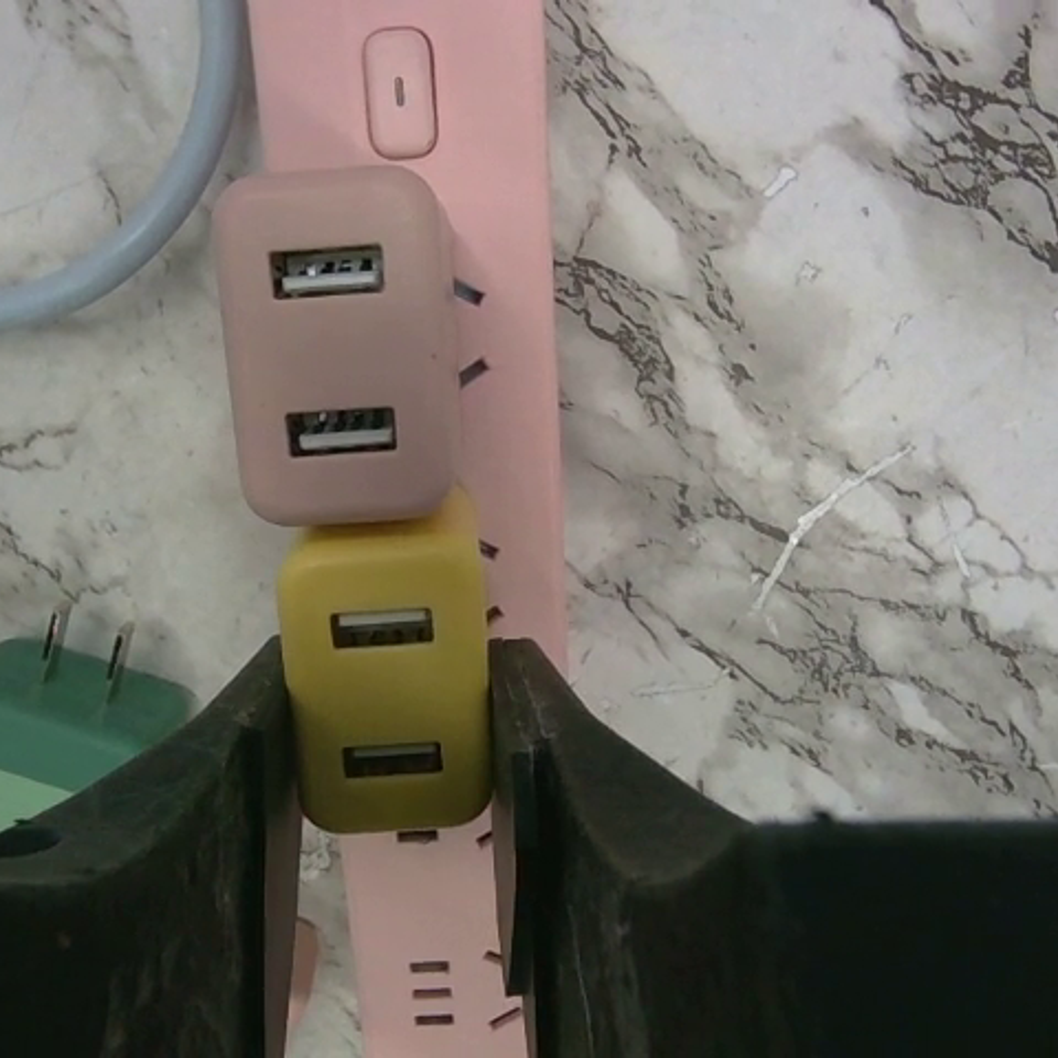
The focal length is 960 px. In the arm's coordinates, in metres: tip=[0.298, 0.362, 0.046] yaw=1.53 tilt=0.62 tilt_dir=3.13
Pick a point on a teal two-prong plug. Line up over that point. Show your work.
Teal two-prong plug: at (54, 715)
Where the gripper would land: (404, 653)
Offset right in the picture ≈ -0.066 m
Offset up in the picture ≈ -0.021 m
Picture right, in the arm's axes = (cos(yaw), sin(yaw)) = (cos(1.53), sin(1.53)) = (0.041, 0.999)
Picture up, in the arm's axes = (-sin(yaw), cos(yaw)) = (-0.999, 0.041)
Move = offset right × picture right + offset up × picture up = -0.066 × (0.041, 0.999) + (-0.021) × (-0.999, 0.041) = (0.018, -0.067) m
Goal = tip + move = (0.298, 0.362) + (0.018, -0.067) = (0.316, 0.295) m
Length of the move = √(0.018² + (-0.067)²) = 0.069 m
Lined up to begin with (within 0.02 m)? 0.069 ≥ 0.02, so no
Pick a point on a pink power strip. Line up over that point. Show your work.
Pink power strip: at (397, 78)
Where the gripper would land: (404, 653)
Offset right in the picture ≈ -0.001 m
Offset up in the picture ≈ 0.086 m
Picture right, in the arm's axes = (cos(yaw), sin(yaw)) = (cos(1.53), sin(1.53)) = (0.041, 0.999)
Picture up, in the arm's axes = (-sin(yaw), cos(yaw)) = (-0.999, 0.041)
Move = offset right × picture right + offset up × picture up = -0.001 × (0.041, 0.999) + 0.086 × (-0.999, 0.041) = (-0.086, 0.003) m
Goal = tip + move = (0.298, 0.362) + (-0.086, 0.003) = (0.212, 0.365) m
Length of the move = √((-0.086)² + 0.003²) = 0.086 m
Lined up to begin with (within 0.02 m)? 0.086 ≥ 0.02, so no
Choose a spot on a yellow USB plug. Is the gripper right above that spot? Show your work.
Yellow USB plug: at (380, 583)
Where the gripper would land: (404, 653)
Offset right in the picture ≈ -0.001 m
Offset up in the picture ≈ 0.021 m
Picture right, in the arm's axes = (cos(yaw), sin(yaw)) = (cos(1.53), sin(1.53)) = (0.041, 0.999)
Picture up, in the arm's axes = (-sin(yaw), cos(yaw)) = (-0.999, 0.041)
Move = offset right × picture right + offset up × picture up = -0.001 × (0.041, 0.999) + 0.021 × (-0.999, 0.041) = (-0.021, 0.000) m
Goal = tip + move = (0.298, 0.362) + (-0.021, 0.000) = (0.277, 0.362) m
Length of the move = √((-0.021)² + 0.000²) = 0.021 m
Lined up (within 0.02 m)? 0.021 ≥ 0.02, so no
